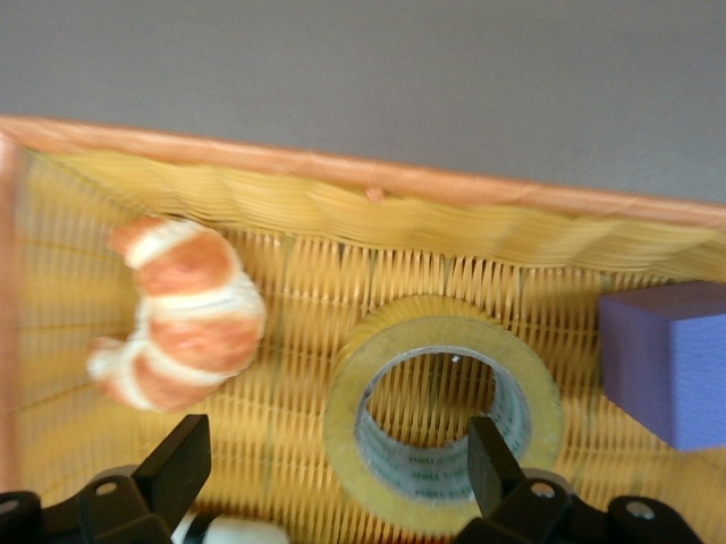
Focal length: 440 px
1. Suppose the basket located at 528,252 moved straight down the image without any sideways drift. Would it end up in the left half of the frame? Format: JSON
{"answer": "no"}
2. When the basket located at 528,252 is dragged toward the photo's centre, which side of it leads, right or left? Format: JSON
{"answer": "left"}
